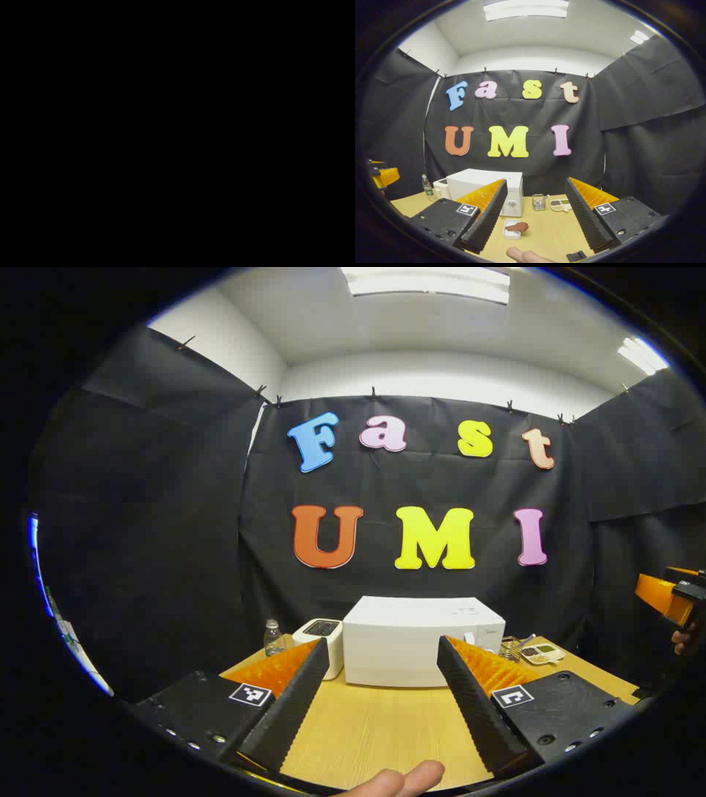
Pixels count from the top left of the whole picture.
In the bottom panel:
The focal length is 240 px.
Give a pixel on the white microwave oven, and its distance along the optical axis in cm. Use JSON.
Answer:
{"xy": [421, 640], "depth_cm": 46.1}

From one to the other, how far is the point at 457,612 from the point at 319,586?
0.577 meters

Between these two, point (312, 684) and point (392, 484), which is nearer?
point (312, 684)

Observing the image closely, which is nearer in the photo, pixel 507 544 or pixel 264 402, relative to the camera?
pixel 507 544

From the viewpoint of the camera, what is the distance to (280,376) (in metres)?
1.172

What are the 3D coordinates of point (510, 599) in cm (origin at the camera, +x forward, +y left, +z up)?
(81.2, -66.9, -33.6)

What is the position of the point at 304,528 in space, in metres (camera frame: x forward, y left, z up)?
(0.982, 0.205, 0.016)

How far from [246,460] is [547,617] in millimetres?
1677

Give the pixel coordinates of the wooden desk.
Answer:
(378, 727)

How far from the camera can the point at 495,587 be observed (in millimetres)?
830

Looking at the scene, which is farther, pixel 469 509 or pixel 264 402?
pixel 264 402

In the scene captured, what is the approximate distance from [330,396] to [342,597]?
1.166 meters

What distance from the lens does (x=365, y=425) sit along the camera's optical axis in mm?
1034

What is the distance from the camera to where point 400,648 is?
1.535 ft

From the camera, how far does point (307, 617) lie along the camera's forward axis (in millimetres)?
930

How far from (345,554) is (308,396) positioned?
1027 millimetres

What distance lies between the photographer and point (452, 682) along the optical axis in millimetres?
97

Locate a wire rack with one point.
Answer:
(511, 651)

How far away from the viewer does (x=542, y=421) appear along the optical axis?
0.878 metres

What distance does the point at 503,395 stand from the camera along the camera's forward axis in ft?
3.181
